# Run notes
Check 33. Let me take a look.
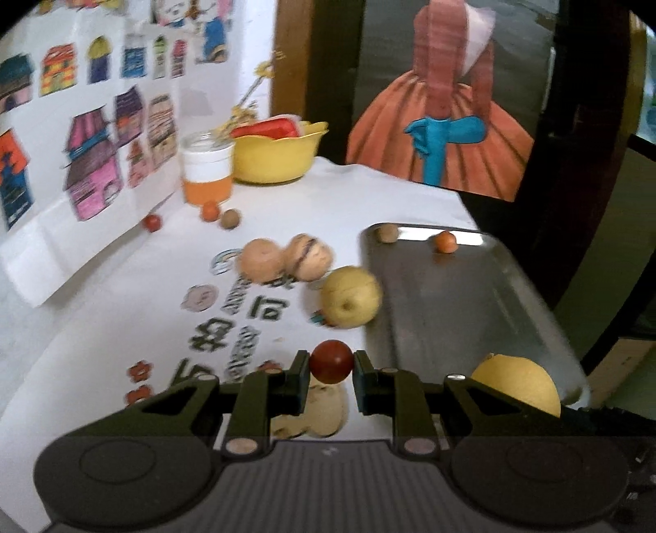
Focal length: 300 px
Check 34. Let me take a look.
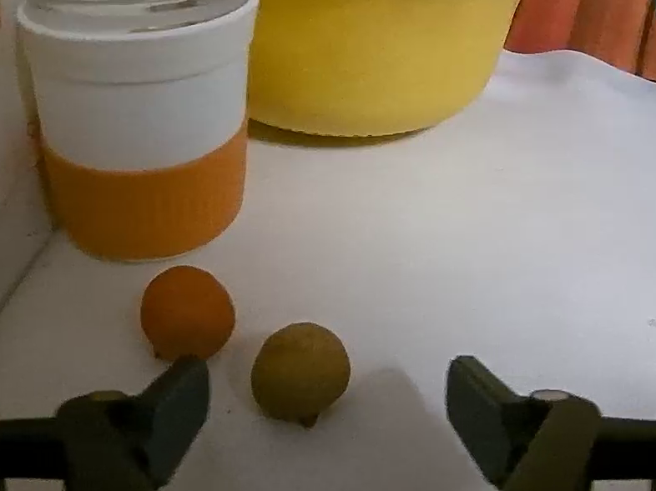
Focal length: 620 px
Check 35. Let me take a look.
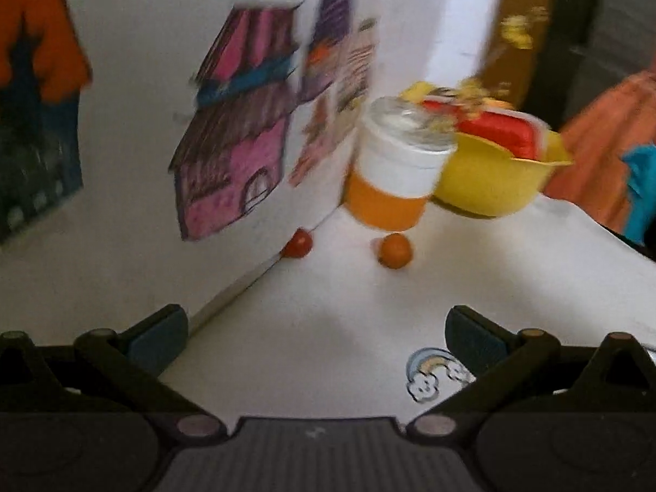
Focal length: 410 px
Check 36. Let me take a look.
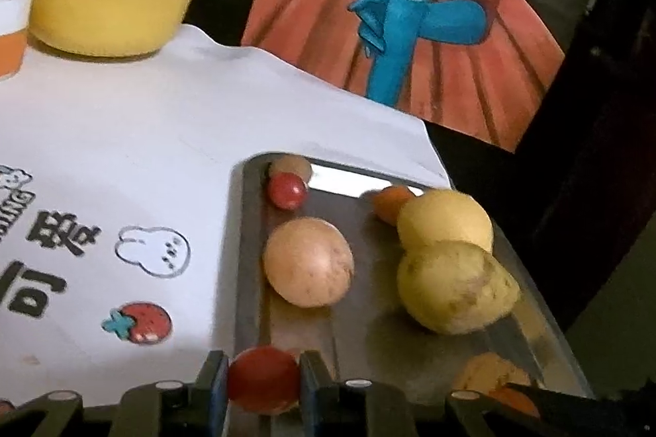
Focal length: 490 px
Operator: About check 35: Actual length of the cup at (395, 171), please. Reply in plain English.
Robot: Probably 122mm.
